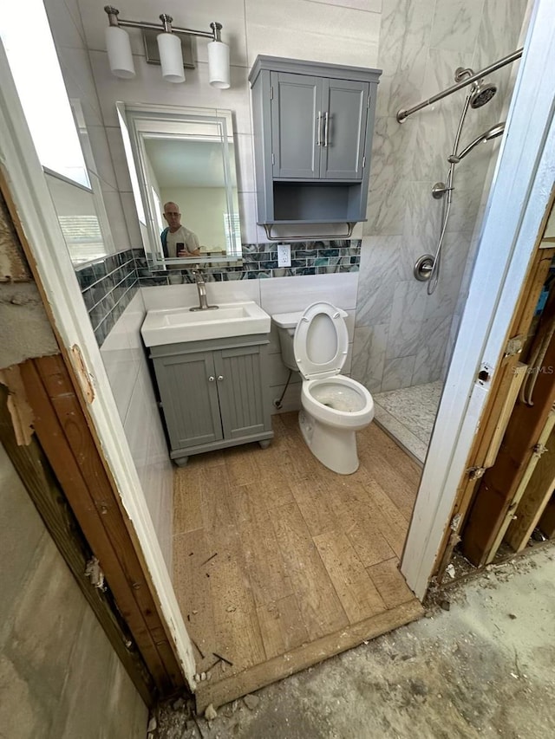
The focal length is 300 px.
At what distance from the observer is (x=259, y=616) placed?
1.08 metres

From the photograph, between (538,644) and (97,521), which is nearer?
(97,521)

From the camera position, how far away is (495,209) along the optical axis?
2.07 feet

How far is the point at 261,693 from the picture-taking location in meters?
0.91

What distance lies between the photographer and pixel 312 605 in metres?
1.11

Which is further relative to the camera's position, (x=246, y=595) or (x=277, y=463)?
(x=277, y=463)

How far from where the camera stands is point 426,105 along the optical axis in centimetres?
156

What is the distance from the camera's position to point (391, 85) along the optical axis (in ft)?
5.34

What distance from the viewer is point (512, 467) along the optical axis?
1004mm

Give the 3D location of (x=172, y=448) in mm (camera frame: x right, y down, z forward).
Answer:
(-570, 427, 1642)

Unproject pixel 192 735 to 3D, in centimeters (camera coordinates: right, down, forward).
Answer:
(-23, 101, 83)

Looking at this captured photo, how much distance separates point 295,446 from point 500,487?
3.51 ft

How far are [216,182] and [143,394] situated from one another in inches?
45.5

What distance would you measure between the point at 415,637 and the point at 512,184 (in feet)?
4.37

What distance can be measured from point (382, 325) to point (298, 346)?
0.80 metres

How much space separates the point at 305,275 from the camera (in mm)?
1884

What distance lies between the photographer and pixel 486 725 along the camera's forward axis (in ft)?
2.73

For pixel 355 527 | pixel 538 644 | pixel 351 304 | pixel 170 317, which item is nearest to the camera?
pixel 538 644

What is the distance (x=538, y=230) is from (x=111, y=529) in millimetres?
1022

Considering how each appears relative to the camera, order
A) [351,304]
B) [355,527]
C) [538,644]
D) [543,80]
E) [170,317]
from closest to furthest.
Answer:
1. [543,80]
2. [538,644]
3. [355,527]
4. [170,317]
5. [351,304]

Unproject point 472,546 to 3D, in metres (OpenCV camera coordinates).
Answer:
(0.76, 0.69, 1.19)

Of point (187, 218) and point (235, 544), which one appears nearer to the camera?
point (235, 544)

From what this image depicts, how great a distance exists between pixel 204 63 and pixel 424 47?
1.19m
